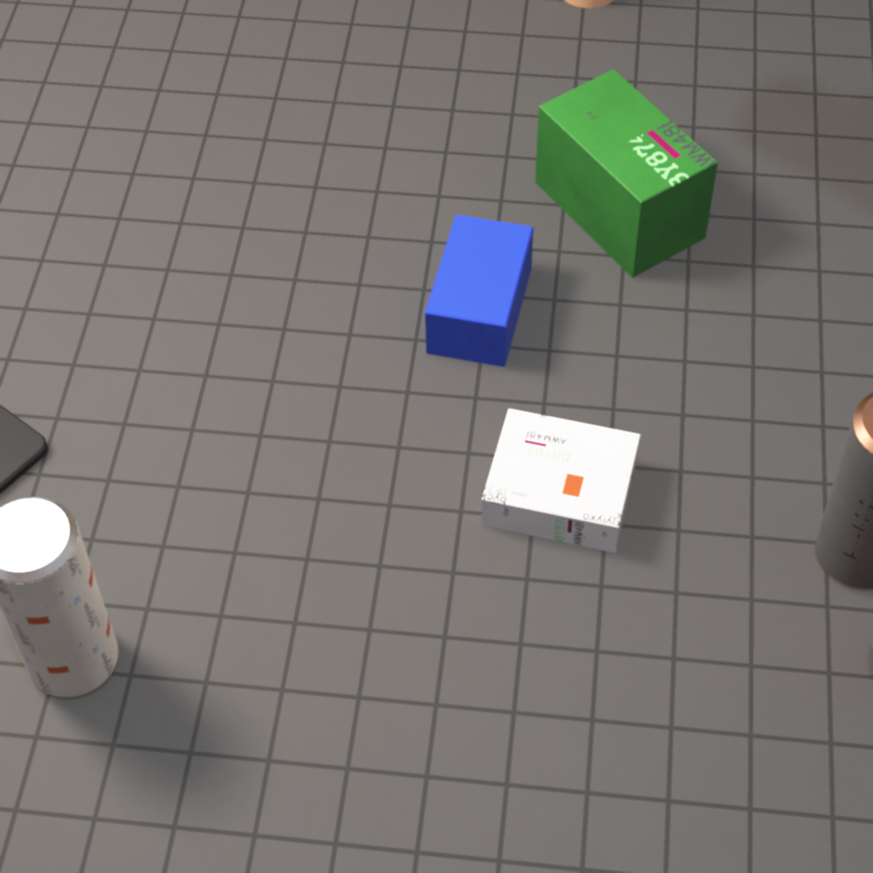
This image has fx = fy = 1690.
Q: Compare the surface at (54, 176) with the can at (53, 599): which one is closer to the camera?
A: can at (53, 599)
Q: Depth estimate for the box at (624, 172), please. In centimeters, please. Digits only.
A: 111.2
Q: please estimate depth for the block at (479, 291)
In centimeters, please. Digits only.
A: 109.4
